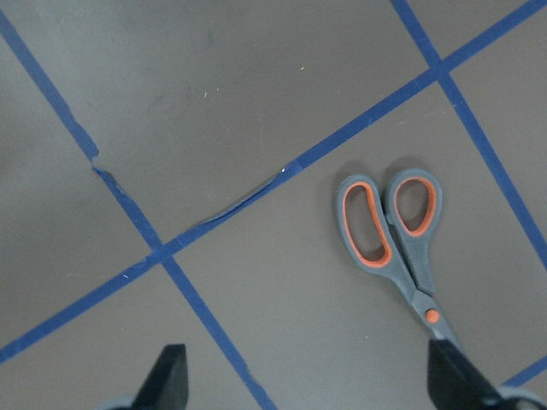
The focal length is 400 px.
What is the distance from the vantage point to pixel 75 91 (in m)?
0.28

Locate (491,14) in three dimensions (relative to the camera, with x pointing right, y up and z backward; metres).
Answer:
(0.154, 0.136, -0.279)

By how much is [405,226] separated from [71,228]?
0.24 metres

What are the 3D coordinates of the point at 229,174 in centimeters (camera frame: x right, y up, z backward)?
(-3.2, 2.3, -28.5)

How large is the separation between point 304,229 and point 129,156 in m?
0.14

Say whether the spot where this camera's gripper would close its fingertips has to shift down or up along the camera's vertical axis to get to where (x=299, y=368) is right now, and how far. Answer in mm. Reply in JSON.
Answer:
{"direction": "down", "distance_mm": 65}

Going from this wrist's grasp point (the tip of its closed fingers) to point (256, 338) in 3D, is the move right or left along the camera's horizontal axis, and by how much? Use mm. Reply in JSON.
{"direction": "left", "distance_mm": 25}

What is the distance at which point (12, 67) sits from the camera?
273mm

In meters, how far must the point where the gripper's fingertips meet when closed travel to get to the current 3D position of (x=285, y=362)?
0.15

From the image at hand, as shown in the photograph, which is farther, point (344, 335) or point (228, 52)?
point (344, 335)

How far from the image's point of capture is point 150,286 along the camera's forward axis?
0.29m

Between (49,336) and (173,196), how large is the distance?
0.459 ft

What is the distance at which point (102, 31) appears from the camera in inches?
10.75

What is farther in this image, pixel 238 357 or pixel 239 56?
pixel 238 357

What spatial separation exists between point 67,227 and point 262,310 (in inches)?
6.04

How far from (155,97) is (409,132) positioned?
0.18 metres

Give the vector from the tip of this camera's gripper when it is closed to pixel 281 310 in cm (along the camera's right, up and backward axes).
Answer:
(-0.7, -2.0, -13.6)

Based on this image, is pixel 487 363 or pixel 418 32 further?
pixel 487 363

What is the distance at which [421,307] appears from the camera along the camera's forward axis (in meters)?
0.29

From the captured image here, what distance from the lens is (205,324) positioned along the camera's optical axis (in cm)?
29.5

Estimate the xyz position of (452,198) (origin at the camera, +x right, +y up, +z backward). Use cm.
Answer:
(13.1, 0.6, -29.2)

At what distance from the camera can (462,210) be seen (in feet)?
0.96

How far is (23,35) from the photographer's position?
0.27m

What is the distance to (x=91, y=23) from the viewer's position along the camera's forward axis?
272 mm

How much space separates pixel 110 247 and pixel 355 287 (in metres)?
0.18
